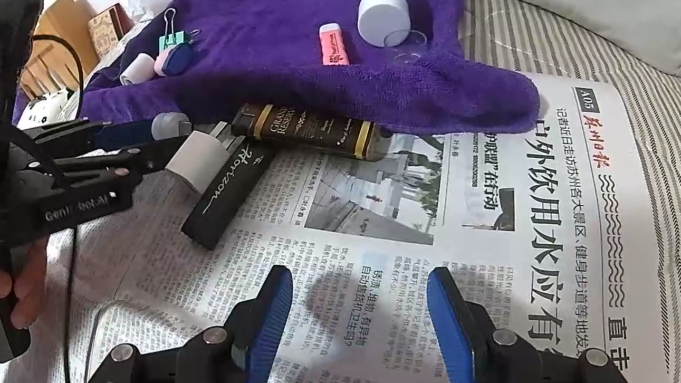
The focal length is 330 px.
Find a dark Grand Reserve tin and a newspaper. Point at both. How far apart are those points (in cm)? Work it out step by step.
Dark Grand Reserve tin: pixel (312, 130), depth ~ 16.4 cm
Newspaper: pixel (406, 254), depth ~ 13.5 cm
Gap across the image ~ 7.3 cm
Depth gap = 16.4 - 13.5 = 2.9 cm
Total distance = sqrt(gap across the image**2 + depth gap**2) = sqrt(7.3**2 + 2.9**2) = 7.9 cm
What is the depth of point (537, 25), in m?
0.218
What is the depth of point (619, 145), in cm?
13.7
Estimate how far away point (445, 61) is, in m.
0.137
